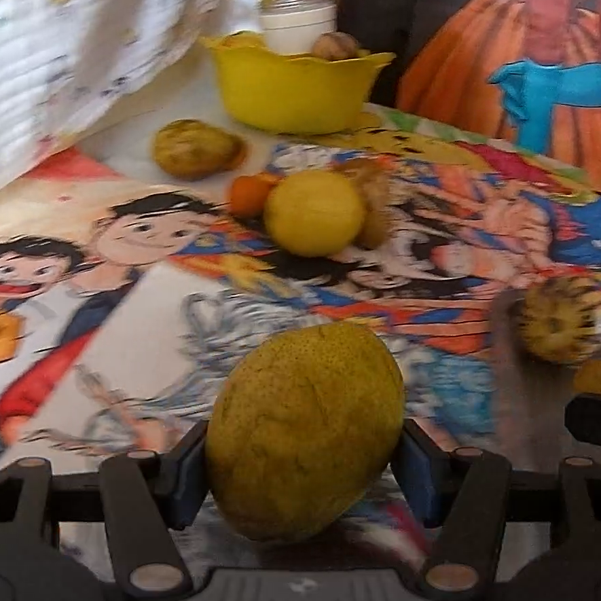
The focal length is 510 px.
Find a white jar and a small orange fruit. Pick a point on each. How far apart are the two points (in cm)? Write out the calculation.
White jar: pixel (297, 22), depth ≈ 46.1 cm
Small orange fruit: pixel (250, 195), depth ≈ 34.8 cm
Gap across the image ≈ 21.8 cm
Depth gap = 46.1 − 34.8 = 11.3 cm
Straight-line distance = √(gap across the image² + depth gap²) = √(21.8² + 11.3²) = 24.6 cm
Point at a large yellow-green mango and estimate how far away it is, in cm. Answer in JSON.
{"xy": [304, 429], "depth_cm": 11.7}
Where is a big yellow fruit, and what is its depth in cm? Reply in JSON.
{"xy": [314, 212], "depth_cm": 29.6}
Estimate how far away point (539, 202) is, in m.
0.423
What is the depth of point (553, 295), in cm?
24.3
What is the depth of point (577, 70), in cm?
75.1
